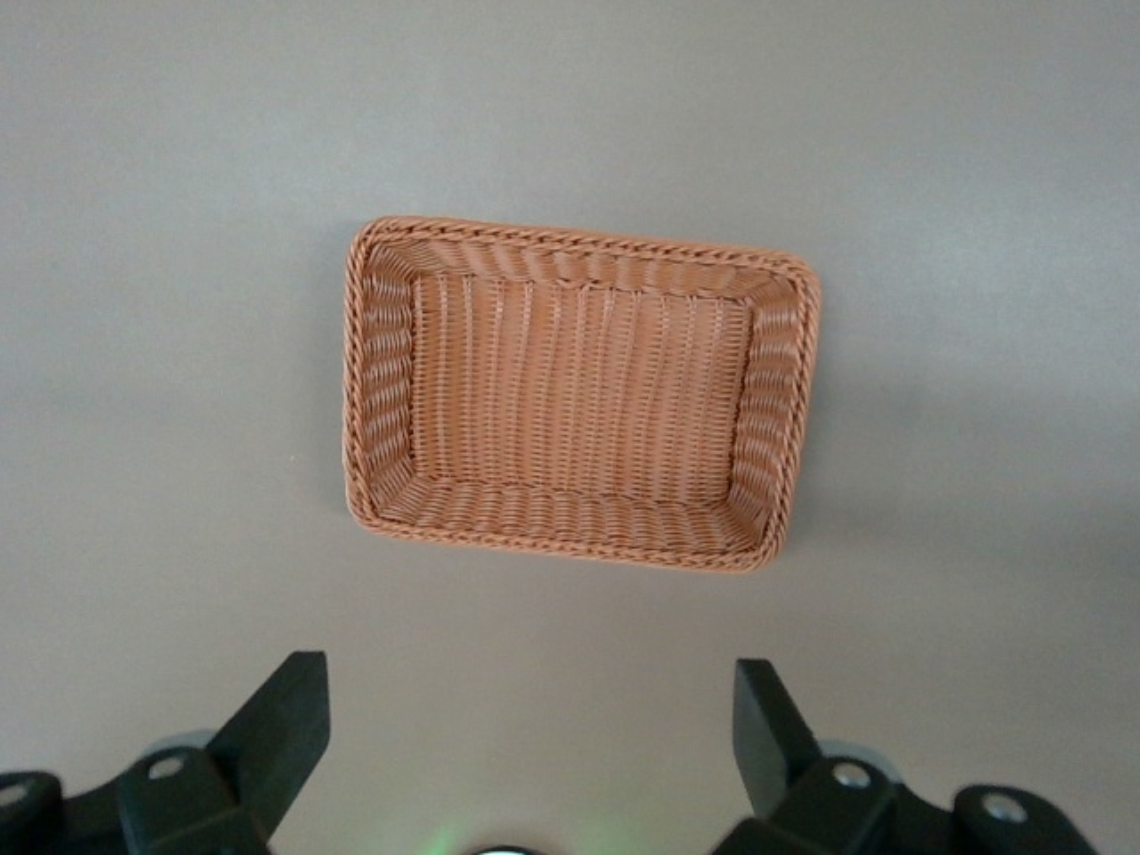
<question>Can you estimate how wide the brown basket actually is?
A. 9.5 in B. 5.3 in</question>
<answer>A</answer>
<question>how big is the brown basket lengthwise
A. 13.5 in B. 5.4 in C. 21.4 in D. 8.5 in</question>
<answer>A</answer>
